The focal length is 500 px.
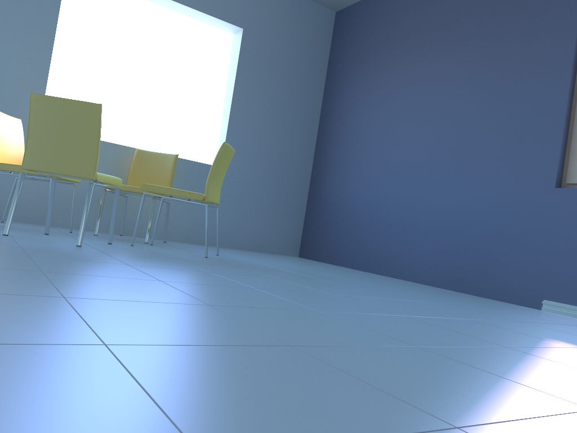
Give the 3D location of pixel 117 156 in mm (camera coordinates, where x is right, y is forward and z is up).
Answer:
(-1357, 3966, 476)

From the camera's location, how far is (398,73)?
13.6ft

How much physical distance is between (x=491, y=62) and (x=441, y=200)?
0.99 m

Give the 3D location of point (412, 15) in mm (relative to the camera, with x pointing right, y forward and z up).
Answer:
(1020, 4119, 1656)

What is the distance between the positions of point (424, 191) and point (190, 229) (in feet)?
6.49

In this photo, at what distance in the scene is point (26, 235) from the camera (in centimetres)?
259

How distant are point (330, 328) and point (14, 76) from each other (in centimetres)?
336

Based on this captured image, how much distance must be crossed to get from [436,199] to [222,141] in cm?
198

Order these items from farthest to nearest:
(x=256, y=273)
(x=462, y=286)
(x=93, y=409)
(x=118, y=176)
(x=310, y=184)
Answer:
(x=310, y=184), (x=118, y=176), (x=462, y=286), (x=256, y=273), (x=93, y=409)

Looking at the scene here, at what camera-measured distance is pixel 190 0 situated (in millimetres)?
4226

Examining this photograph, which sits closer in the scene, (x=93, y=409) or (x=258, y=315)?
(x=93, y=409)

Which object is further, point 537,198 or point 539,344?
point 537,198

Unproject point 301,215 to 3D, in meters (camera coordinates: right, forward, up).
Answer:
(0.13, 4.96, 0.01)

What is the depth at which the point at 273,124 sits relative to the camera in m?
4.73

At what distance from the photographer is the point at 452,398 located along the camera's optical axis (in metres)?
0.78

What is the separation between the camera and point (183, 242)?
431 cm

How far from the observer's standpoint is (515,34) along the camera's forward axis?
3.28 meters

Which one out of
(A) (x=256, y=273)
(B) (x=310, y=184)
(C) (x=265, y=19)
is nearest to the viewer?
(A) (x=256, y=273)

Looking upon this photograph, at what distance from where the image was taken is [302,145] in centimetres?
492

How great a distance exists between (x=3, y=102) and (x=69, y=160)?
5.02ft

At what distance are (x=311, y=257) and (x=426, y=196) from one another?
144 centimetres

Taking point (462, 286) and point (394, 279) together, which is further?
point (394, 279)

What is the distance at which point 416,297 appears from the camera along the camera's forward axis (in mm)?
2464
